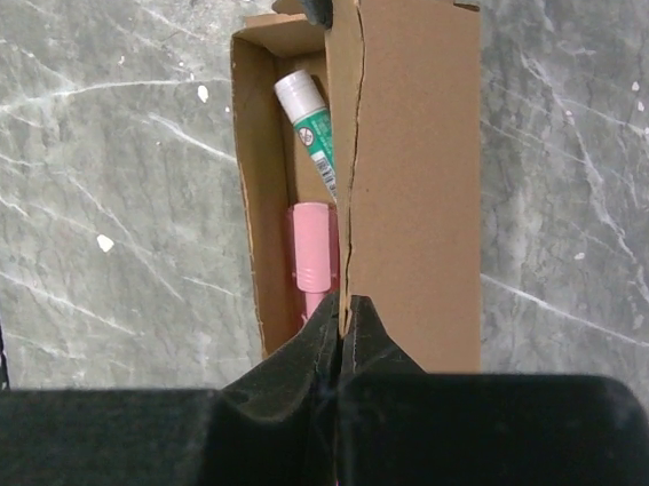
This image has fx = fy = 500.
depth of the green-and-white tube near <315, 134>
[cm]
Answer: around 25.3 centimeters
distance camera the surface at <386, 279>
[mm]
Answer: around 172 millimeters
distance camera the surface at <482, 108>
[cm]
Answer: around 25.5 centimeters
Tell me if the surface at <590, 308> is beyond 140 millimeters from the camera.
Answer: yes
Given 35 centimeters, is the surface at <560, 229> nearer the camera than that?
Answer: yes
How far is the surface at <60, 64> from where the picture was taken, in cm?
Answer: around 28.0 centimeters
